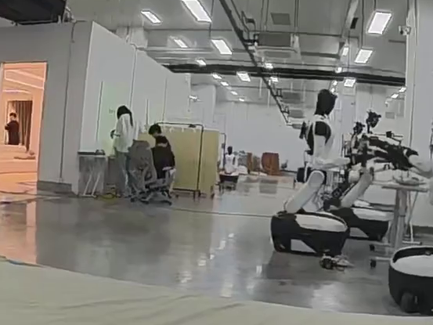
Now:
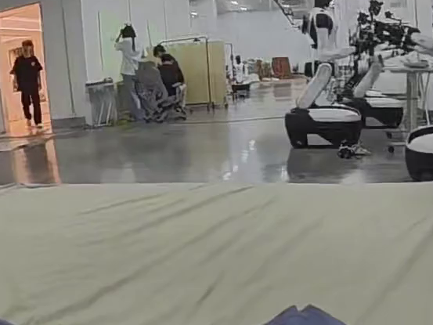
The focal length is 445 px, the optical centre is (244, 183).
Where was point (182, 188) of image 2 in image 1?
[171, 294]
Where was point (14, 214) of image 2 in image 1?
out of view
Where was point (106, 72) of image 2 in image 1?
[100, 143]
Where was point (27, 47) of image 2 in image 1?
[26, 103]
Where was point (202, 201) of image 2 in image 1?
[190, 314]
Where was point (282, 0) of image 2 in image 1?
[280, 97]
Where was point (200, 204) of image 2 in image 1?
[187, 317]
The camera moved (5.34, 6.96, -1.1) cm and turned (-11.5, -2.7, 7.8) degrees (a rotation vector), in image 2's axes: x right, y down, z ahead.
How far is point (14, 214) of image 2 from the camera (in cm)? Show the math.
Match in image 1: out of view, so can't triangulate
Depth ≈ 108.4 cm
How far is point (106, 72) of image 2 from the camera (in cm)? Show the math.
Match in image 1: (100, 143)
Lens distortion: too large to triangulate
Depth ≈ 763.1 cm
